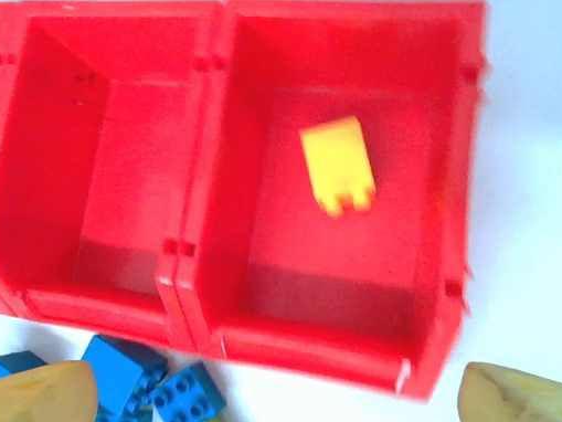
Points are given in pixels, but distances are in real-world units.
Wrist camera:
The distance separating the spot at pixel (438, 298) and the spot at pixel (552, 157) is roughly 5 in.
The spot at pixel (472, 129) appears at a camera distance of 7 in.
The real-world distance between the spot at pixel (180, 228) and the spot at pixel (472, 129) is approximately 5 in.
